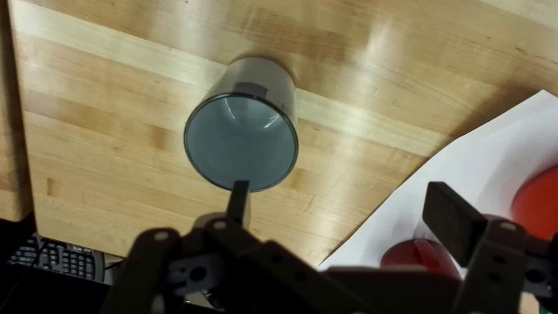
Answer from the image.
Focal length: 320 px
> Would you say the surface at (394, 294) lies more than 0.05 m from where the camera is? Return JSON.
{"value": true}
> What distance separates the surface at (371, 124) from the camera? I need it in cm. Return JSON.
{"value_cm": 29.1}
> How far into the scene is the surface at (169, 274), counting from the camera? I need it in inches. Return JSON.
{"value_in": 3.9}
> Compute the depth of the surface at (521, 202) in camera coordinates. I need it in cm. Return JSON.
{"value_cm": 30.1}
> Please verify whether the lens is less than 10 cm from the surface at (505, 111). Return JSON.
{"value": false}
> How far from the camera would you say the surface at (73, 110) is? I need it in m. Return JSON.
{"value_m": 0.309}
